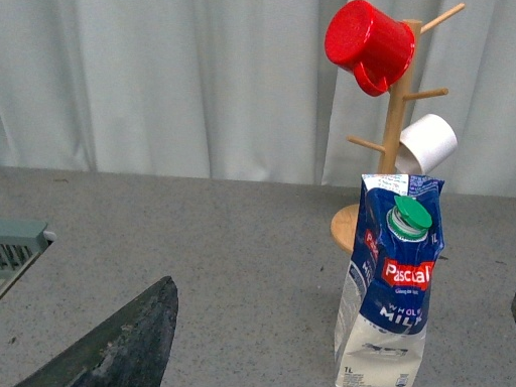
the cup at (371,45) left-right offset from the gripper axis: Right: 5.5 centimeters
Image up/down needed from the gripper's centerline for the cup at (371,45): Up
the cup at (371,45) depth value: 39.2 centimeters
